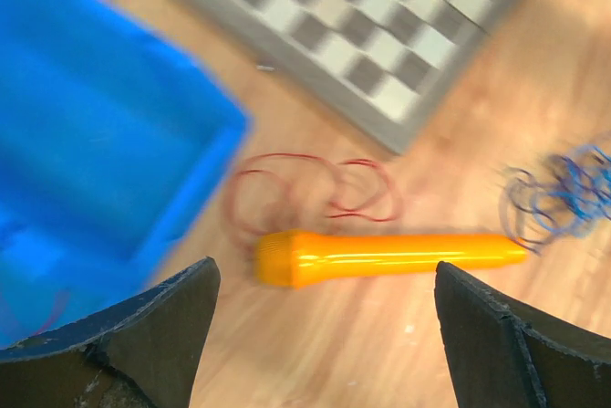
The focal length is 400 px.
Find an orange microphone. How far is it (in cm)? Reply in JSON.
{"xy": [303, 257], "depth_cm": 30.6}
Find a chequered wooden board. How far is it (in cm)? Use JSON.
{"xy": [384, 46], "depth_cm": 34.9}
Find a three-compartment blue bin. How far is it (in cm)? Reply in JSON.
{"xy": [91, 128], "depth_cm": 34.2}
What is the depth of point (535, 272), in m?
0.37
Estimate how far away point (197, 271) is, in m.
0.13
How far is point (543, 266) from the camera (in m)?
0.37
